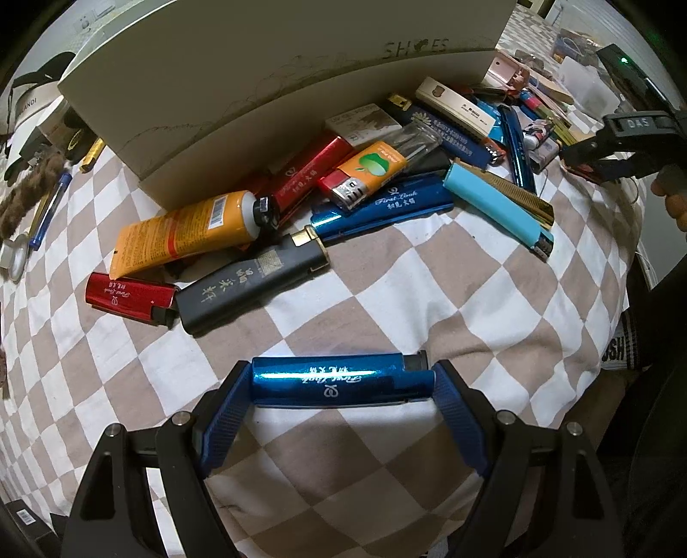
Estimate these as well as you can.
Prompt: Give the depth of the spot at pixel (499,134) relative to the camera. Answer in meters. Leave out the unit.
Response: 0.15

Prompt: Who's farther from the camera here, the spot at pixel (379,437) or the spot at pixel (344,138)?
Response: spot at pixel (344,138)

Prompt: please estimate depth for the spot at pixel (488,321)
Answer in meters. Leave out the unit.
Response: 0.12

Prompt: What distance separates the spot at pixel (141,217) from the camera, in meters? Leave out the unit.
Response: 0.13

